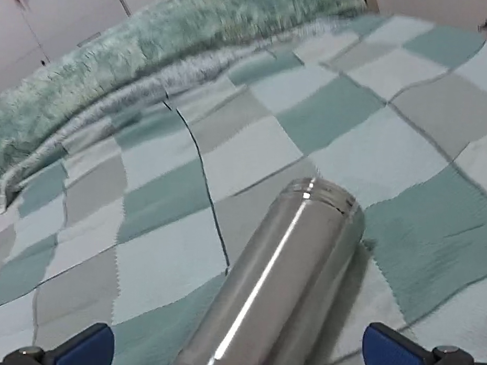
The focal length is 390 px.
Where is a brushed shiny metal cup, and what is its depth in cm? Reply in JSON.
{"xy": [242, 361], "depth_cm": 16.6}
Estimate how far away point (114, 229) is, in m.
0.403
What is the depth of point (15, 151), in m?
0.654
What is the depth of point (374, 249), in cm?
24.9
